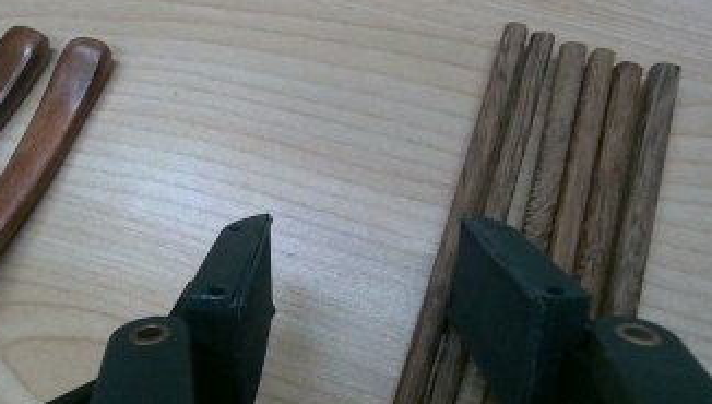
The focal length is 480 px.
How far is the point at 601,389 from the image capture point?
0.062 m

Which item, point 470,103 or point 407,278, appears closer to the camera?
point 407,278

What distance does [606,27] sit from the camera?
14.9 centimetres

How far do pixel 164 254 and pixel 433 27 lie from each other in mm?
105

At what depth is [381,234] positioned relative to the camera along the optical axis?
12.4 centimetres

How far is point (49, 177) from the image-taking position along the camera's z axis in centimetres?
13.3

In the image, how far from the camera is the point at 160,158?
136 mm

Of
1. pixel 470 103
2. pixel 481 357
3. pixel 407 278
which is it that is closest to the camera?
pixel 481 357

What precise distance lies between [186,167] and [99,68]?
4.6 cm

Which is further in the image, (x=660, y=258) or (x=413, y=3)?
(x=413, y=3)

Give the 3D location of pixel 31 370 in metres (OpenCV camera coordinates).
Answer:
(-0.082, 0.043, 0.113)

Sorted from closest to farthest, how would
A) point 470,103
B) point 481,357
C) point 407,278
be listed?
point 481,357 < point 407,278 < point 470,103

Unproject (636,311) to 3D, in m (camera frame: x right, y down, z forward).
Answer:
(0.063, 0.025, 0.109)

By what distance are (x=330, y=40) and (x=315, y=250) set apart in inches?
2.72

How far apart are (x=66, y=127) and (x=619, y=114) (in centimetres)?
15.5

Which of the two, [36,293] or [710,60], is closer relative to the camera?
[36,293]

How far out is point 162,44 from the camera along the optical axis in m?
0.153

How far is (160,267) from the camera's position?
12.3cm

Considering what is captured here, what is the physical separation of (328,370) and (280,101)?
0.257 feet

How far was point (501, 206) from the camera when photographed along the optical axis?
120mm

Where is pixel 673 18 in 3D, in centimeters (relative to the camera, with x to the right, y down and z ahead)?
(9.4, -5.4, 14.9)

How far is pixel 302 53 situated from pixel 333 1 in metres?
0.023

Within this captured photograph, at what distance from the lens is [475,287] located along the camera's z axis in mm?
85
